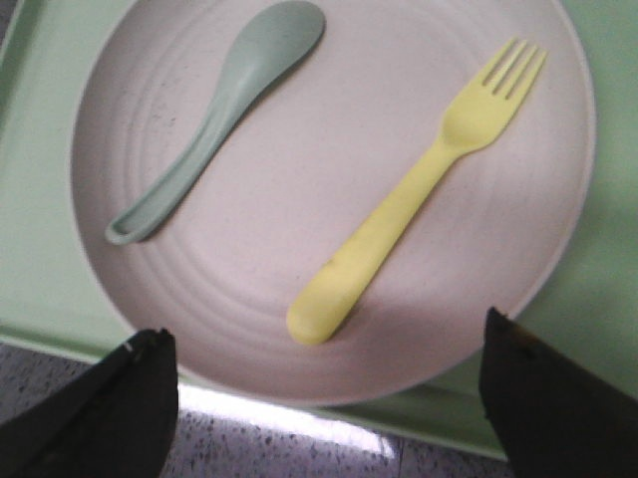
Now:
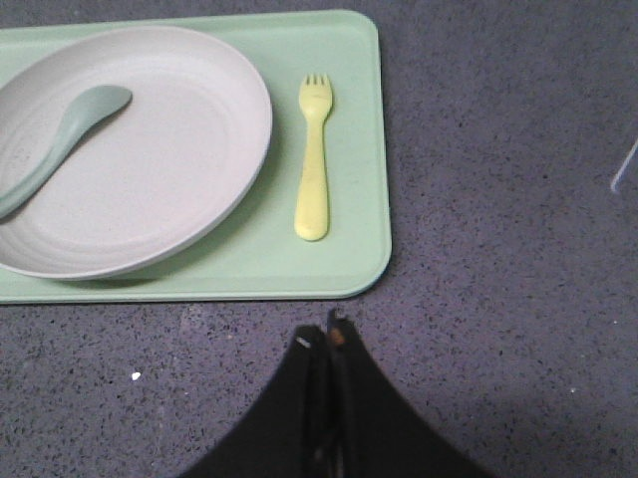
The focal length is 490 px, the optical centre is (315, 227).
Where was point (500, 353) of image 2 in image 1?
out of view
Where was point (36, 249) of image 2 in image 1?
[197, 293]
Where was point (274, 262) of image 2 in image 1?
hidden
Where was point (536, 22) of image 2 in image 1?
out of view
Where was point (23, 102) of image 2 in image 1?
[163, 21]
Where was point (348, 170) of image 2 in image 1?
out of view
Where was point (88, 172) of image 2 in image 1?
[262, 165]
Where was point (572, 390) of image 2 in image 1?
out of view
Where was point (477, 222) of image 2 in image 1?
out of view
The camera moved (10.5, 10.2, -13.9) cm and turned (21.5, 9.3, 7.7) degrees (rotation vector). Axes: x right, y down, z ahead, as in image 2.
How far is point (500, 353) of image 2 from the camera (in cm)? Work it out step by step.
Match in image 1: out of view, so can't triangulate
Depth by eye ≈ 27.2 cm
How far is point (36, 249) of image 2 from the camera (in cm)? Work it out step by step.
Match in image 1: (197, 293)
Lens distortion: small
Without the rotation = (197, 293) rotated by (-21.5, -9.3, -7.7) degrees = (110, 537)
Disparity in y = 537 - 249 = 288 px
Pixels from centre = 537 - 227 = 310 px
Depth = (focal length × move down - pixels from centre × move ahead) / disparity = (490 × 10.2 - 310 × (-13.9)) / 288 = (4998 - (-4309)) / 288 = 9307 / 288 = 32.3 cm
